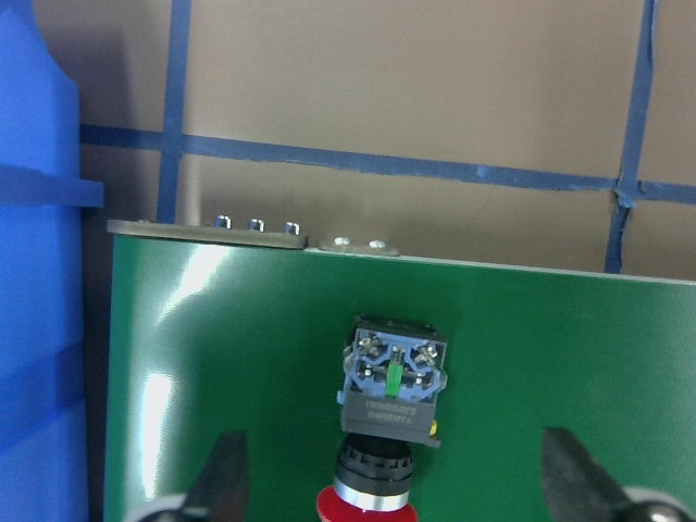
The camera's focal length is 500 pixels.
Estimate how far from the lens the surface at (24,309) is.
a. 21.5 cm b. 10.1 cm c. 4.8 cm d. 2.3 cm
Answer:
a
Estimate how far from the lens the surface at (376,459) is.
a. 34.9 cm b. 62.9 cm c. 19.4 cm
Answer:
c
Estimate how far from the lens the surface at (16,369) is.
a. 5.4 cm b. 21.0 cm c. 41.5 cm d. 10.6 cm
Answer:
b
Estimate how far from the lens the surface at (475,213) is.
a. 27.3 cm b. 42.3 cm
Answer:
a
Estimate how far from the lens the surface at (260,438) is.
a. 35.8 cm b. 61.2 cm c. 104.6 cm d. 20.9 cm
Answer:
d
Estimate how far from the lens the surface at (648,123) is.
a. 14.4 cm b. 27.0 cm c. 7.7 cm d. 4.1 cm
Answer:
b
